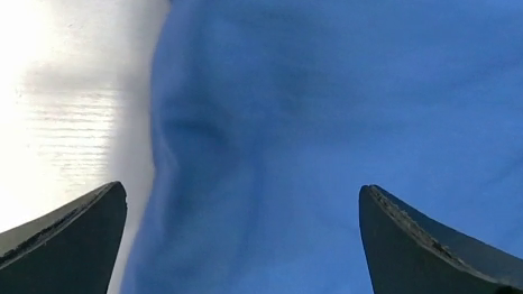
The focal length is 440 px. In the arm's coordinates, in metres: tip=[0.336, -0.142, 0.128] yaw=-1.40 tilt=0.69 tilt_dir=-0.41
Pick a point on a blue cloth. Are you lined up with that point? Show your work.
Blue cloth: pixel (329, 64)
Going straight down, the gripper lands at: (177, 121)
Offset right in the image: about 0.087 m
Offset up in the image: about 0.026 m
Image right, in the arm's axes = (cos(yaw), sin(yaw)) = (cos(-1.40), sin(-1.40)) = (0.170, -0.985)
Image up, in the arm's axes = (-sin(yaw), cos(yaw)) = (0.985, 0.170)
Move = offset right * image right + offset up * image up = 0.087 * (0.170, -0.985) + 0.026 * (0.985, 0.170) = (0.040, -0.081) m
Target = tip + move = (0.336, -0.142) + (0.040, -0.081) = (0.376, -0.223) m
Length of the move = sqrt(0.040^2 + (-0.081)^2) = 0.090 m
Lined up (within 0.02 m)? 0.090 >= 0.02, so no
